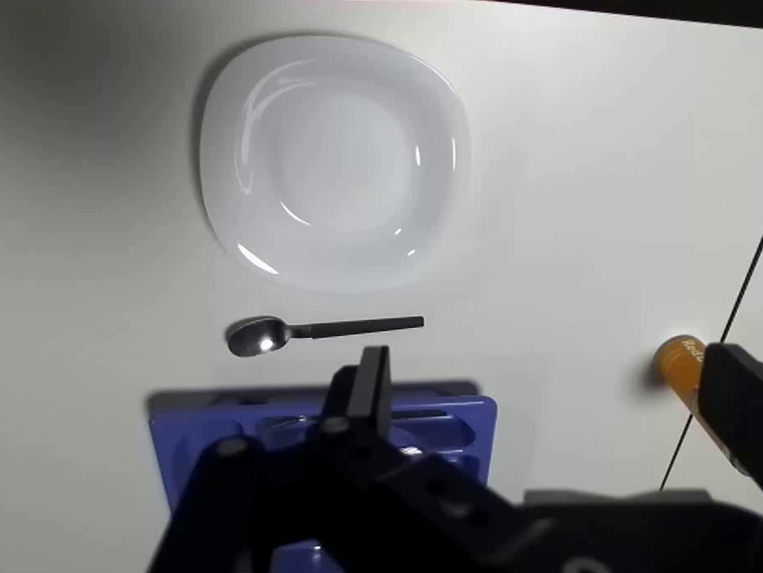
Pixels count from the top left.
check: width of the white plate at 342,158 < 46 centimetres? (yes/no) yes
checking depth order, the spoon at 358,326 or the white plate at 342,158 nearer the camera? the white plate
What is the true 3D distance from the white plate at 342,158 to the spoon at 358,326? approx. 16.9 centimetres
